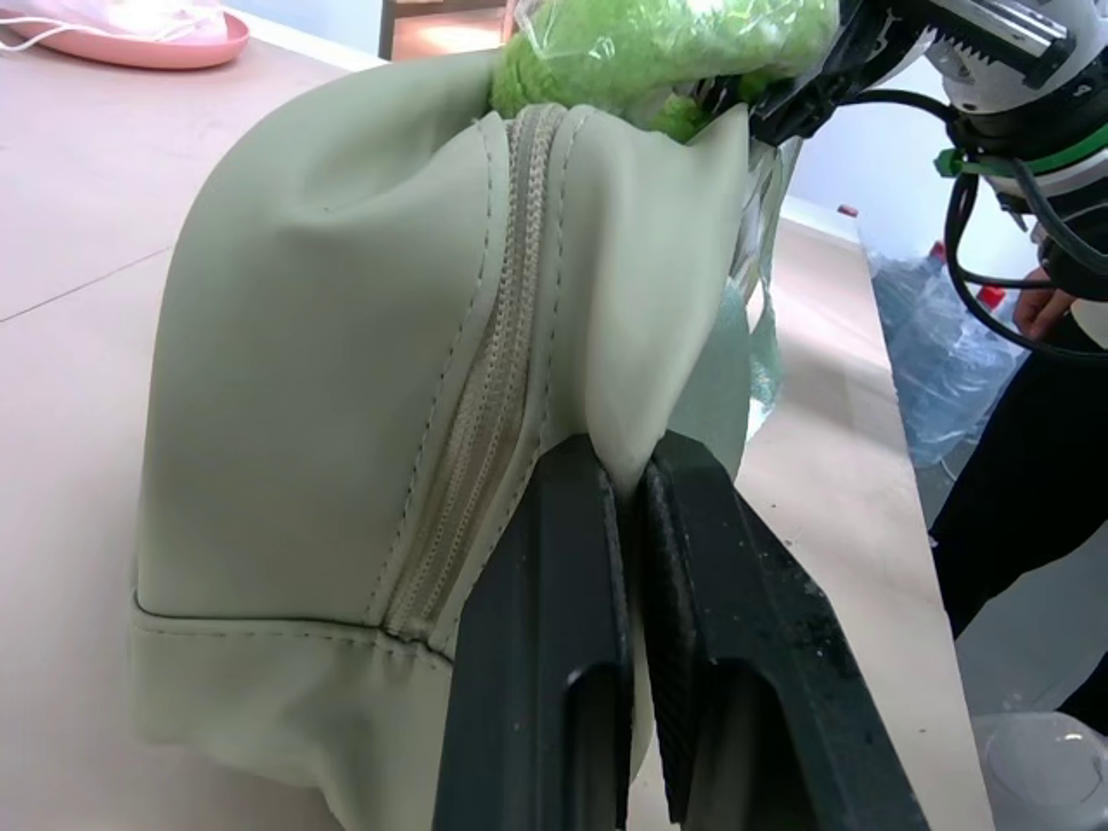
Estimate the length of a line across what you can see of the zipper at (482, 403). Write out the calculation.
Actual size ≈ 8.3 cm
Edges: (425, 633), (558, 107)
Apparent size = √((558 − 425)² + (633 − 107)²) = 543 px
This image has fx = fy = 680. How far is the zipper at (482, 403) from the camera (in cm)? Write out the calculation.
Distance from the camera = focal length × actual size ÷ apparent size = 680 × 8.3 ÷ 543 = 10.4 cm
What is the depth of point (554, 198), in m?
0.092
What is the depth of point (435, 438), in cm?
9.7
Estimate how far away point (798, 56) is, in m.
0.133
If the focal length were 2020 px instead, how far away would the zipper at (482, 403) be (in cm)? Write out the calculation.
Distance from the camera = focal length × actual size ÷ apparent size = 2020 × 8.3 ÷ 543 = 30.9 cm
